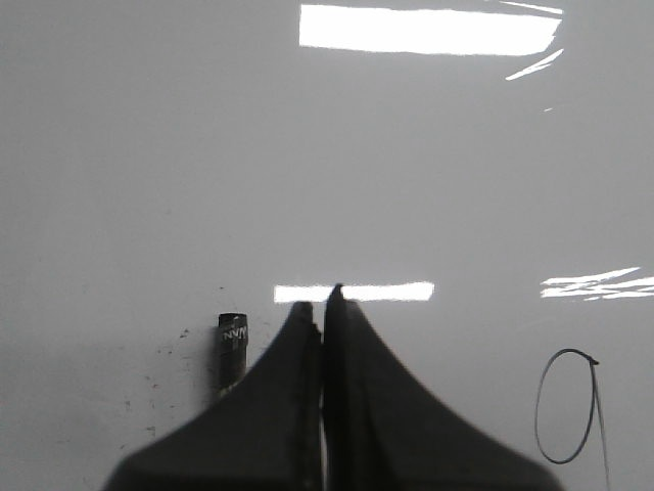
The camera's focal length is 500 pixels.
Input: How far is it from point (436, 226) over to point (260, 386)? Answer in centimetres. Roughly is fine.
Output: 35 centimetres
Input: How far back from the lens is point (528, 162)? Answer in centimetres. Roughly is fine.
Output: 44 centimetres
Input: In terms of distance from the camera, does point (260, 386) exceed point (164, 333)? Yes or no?
Output: no
Input: Has the dark marker at pixel (230, 353) got more than 10 centimetres of space between it and the camera? Yes or no?
Output: yes
Input: Tell me the distance between the camera and point (113, 168). Answer in centimetres. Roughly is fine.
Output: 38 centimetres
